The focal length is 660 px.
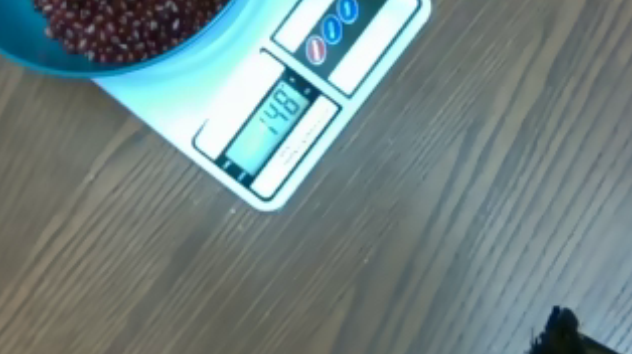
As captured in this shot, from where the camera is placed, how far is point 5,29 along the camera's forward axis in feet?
1.002

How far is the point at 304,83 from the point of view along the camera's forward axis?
36.1 cm

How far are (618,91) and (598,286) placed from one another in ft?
0.348

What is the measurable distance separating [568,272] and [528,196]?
0.150ft

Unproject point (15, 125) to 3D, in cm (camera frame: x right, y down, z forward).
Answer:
(-18.5, -3.1, 38.1)

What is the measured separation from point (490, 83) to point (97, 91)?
22.7 centimetres

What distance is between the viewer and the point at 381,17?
14.19 inches

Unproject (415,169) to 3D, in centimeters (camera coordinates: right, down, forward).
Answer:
(5.4, -0.5, 37.7)

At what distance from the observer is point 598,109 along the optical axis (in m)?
0.376

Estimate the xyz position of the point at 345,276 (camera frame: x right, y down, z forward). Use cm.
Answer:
(1.5, 5.5, 37.8)

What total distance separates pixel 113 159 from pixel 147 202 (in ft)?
0.108

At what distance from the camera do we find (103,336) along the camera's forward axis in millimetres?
381

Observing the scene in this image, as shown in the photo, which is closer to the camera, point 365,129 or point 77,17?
point 77,17

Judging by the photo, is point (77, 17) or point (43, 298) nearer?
point (77, 17)

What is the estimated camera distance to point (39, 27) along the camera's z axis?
328 millimetres

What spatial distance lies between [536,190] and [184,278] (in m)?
0.203

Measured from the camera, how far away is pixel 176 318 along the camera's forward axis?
0.380 meters

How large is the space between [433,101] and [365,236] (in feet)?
0.279

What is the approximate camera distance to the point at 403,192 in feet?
1.238

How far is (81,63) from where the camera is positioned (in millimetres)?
317

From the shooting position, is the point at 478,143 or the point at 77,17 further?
the point at 478,143
